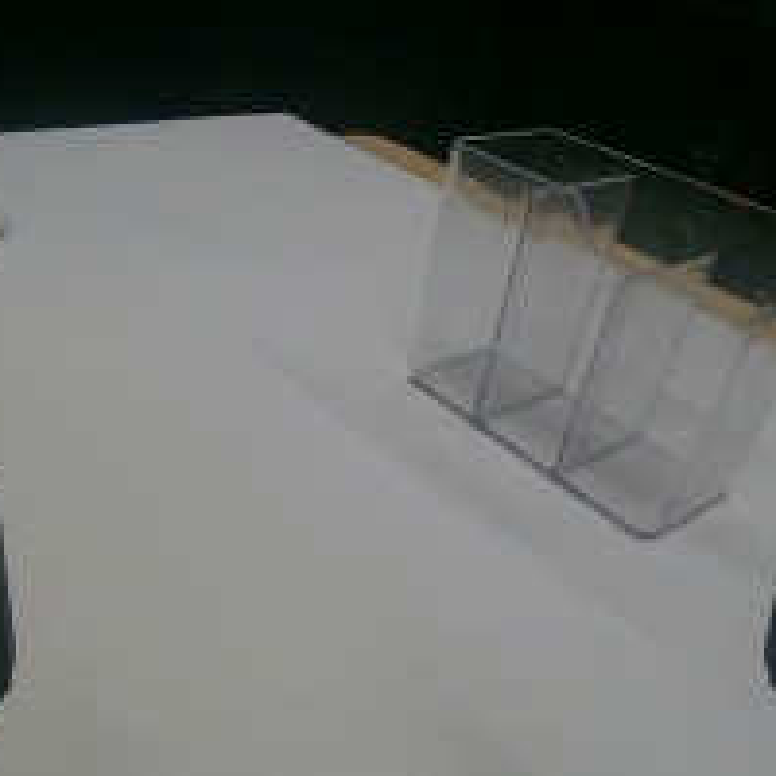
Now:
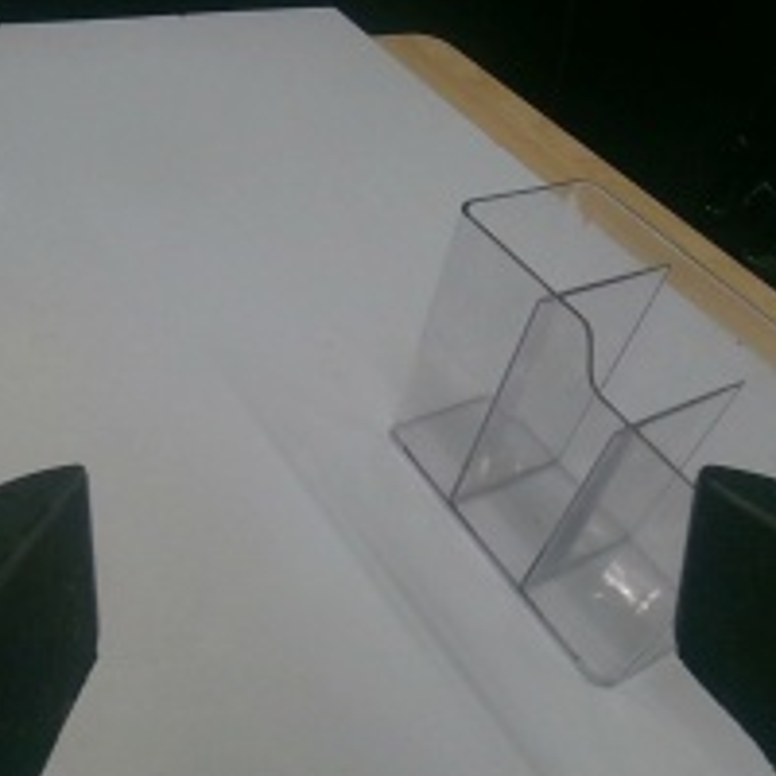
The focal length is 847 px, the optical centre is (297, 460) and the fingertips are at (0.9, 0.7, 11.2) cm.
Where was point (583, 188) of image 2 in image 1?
[551, 135]
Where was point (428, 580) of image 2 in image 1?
[469, 481]
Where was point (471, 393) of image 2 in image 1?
[472, 349]
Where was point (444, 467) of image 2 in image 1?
[463, 397]
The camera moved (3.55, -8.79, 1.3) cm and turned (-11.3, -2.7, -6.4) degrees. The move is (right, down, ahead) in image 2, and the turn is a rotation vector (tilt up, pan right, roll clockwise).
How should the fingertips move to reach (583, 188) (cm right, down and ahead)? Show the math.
Same point in image 1: (551, 135)
Lens distortion: small
Without the rotation = (551, 135) rotated by (11.3, 2.7, 6.4) degrees = (673, -45)
Shift in y = -45 - 188 = -233 px
Pixels from centre = -45 - 460 = -505 px
Depth = (focal length · move down - pixels from centre · move ahead) / shift = (847 · (-8.79) - (-505) · 1.3) / (-233) = (-7445.13 - (-656.5)) / (-233) = -6788.63 / (-233) = 29.1 cm
Right of the camera = (x - centre x) · depth / focal length = (583 - 297) · 29.1 / 847 = 9.8 cm
Down from the camera = (y - centre y) · depth / focal length = (188 - 460) · 29.1 / 847 = -9.3 cm
Offset = (right, down, depth) - fingertips = (9.8, -9.3, 29.1) - (0.9, 0.7, 11.2) = (8.9, -10.0, 17.9) cm
Between the fingers? no
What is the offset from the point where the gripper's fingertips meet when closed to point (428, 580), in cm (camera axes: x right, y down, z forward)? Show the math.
Same point in image 1: (469, 481)
Lens distortion: small
Without the rotation = (469, 481) rotated by (11.3, 2.7, 6.4) degrees = (519, 334)
Shift in y = 334 - 580 = -246 px
Pixels from centre = 334 - 460 = -126 px
Depth = (focal length · move down - pixels from centre · move ahead) / shift = (847 · (-8.79) - (-126) · 1.3) / (-246) = (-7445.13 - (-163.8)) / (-246) = -7281.33 / (-246) = 29.6 cm
Right of the camera = (x - centre x) · depth / focal length = (428 - 297) · 29.6 / 847 = 4.6 cm
Down from the camera = (y - centre y) · depth / focal length = (580 - 460) · 29.6 / 847 = 4.2 cm
Offset = (right, down, depth) - fingertips = (4.6, 4.2, 29.6) - (0.9, 0.7, 11.2) = (3.7, 3.5, 18.4) cm
Between the fingers? no
